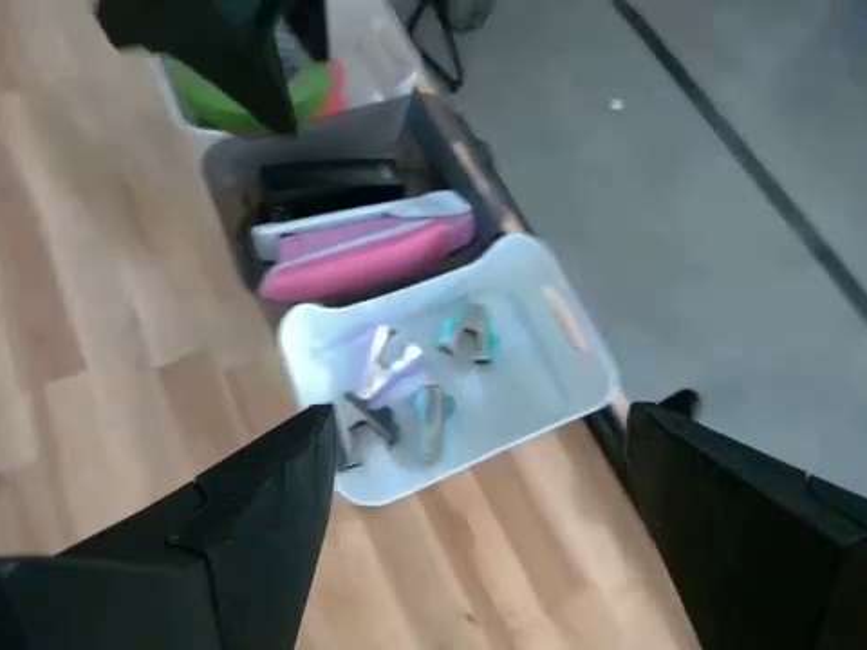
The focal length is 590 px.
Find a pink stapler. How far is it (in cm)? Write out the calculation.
Position in the image: (345, 251)
Edge pixels: (272, 266), (473, 228)
Size in the image = √((473 − 272)² + (266 − 228)²) = 205 px
Real size ≈ 15.8 cm
Depth = focal length × real size ÷ size in the image = 590 × 15.8 ÷ 205 = 45.5 cm
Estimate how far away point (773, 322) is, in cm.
157.5
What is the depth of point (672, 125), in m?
1.834
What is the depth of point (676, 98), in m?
1.886
